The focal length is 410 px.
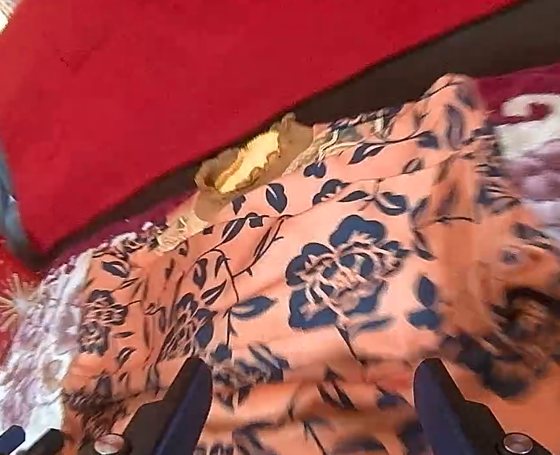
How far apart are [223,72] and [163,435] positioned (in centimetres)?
46.3

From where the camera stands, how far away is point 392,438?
0.557 ft

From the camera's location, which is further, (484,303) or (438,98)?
(438,98)

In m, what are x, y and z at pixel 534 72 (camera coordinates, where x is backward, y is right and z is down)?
(-0.302, 0.232, -0.150)

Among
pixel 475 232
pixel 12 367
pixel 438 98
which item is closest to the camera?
pixel 475 232

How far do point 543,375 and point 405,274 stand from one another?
0.301 ft

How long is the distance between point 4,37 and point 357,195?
2.944ft

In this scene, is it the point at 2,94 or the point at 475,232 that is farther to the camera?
the point at 2,94

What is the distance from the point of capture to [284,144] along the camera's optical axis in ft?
1.305

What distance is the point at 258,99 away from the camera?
0.463 metres

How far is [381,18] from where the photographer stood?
36.5cm

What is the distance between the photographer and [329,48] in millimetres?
402

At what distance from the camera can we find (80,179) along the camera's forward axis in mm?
652

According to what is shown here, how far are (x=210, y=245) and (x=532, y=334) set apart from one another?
24.8 cm

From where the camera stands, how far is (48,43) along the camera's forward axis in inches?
24.14

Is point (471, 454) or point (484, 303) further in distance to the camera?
point (484, 303)

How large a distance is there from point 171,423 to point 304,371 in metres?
0.128

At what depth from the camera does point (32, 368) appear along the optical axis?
18.36 inches

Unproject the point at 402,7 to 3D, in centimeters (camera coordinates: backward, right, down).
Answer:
(-35.2, 11.8, -22.5)

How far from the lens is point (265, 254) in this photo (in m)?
0.281

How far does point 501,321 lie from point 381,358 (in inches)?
2.45

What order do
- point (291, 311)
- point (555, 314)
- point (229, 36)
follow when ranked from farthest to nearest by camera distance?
point (229, 36) → point (291, 311) → point (555, 314)

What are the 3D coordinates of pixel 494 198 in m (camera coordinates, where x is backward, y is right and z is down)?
(-0.201, 0.118, -0.018)
